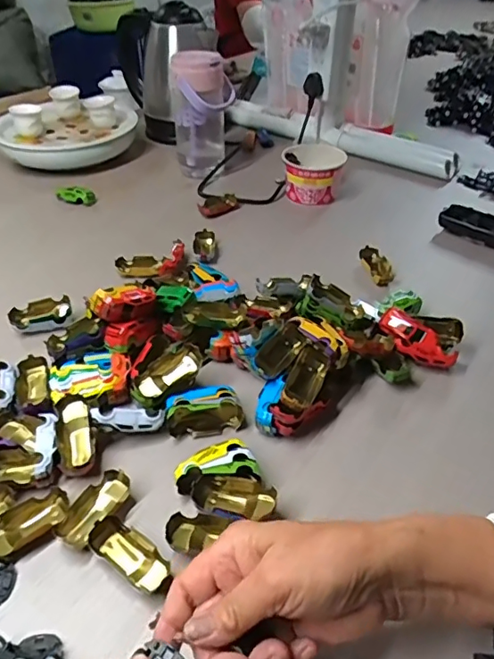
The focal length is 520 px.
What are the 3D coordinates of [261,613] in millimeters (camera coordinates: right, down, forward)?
(8, 148, 273)

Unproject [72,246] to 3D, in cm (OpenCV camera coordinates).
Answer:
(-24.3, -11.5, 72.7)

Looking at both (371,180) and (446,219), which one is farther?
(371,180)

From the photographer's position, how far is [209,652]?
276 mm

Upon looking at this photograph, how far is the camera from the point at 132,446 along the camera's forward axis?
1.485ft

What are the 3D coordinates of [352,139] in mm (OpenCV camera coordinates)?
(182, -326, 898)

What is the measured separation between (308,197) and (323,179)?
4.1cm

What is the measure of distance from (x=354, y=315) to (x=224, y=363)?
0.482 ft

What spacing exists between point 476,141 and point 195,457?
29.30 inches

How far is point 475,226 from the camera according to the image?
0.672 m

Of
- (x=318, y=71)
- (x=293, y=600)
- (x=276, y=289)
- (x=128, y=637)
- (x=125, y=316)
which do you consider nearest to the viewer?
(x=293, y=600)

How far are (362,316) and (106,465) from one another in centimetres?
29.4

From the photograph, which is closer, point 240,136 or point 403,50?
point 403,50

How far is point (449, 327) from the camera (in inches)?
20.80

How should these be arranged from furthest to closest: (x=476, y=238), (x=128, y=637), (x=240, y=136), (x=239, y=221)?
(x=240, y=136)
(x=239, y=221)
(x=476, y=238)
(x=128, y=637)

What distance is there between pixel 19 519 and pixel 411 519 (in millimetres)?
284

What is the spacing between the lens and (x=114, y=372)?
48.5 cm

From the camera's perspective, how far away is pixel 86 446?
44.1 centimetres

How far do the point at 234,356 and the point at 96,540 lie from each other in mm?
213

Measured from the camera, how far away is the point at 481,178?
0.790 metres

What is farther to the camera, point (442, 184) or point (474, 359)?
point (442, 184)

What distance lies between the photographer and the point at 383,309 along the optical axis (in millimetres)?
555

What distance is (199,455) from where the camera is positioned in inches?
16.49
